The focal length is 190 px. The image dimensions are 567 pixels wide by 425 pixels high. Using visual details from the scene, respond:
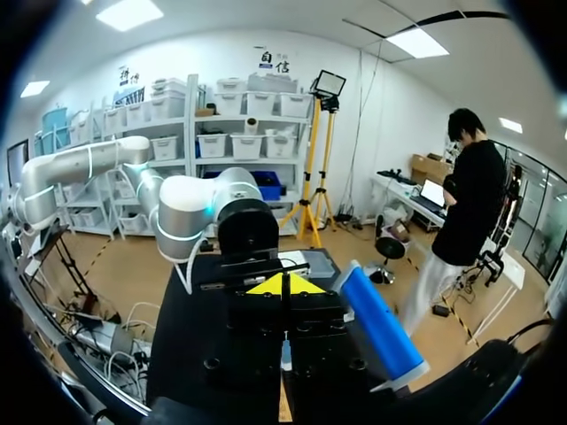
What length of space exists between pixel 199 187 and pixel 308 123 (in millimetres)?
1570

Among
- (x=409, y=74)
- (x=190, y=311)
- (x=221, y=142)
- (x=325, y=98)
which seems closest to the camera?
(x=190, y=311)

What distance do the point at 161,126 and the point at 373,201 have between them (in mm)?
3268

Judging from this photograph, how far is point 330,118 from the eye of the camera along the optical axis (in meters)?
1.787

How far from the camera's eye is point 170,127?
178.1cm

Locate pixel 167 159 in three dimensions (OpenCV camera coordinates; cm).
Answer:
(-120.8, -47.5, 157.4)

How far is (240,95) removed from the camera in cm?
151.7

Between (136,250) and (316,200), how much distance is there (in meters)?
2.407

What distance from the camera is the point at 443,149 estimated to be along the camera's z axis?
9.096 ft

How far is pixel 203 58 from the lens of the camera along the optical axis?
1552 mm

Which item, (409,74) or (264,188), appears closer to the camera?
(264,188)

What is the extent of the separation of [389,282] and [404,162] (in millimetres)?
2127

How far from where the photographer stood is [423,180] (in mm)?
2497

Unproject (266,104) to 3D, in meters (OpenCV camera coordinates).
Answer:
(-0.197, -0.964, 1.562)

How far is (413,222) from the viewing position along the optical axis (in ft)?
9.289

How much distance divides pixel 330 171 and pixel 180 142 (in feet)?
6.343

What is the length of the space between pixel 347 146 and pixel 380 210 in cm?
114.4

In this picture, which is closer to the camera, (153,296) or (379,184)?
(153,296)

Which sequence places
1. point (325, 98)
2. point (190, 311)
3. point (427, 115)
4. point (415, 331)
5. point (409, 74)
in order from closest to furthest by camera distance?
point (190, 311), point (415, 331), point (325, 98), point (409, 74), point (427, 115)

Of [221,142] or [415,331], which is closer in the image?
[415,331]

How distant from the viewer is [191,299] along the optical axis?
0.526m

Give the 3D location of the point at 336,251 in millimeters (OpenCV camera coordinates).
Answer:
(574, 519, 2101)

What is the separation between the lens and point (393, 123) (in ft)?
7.812
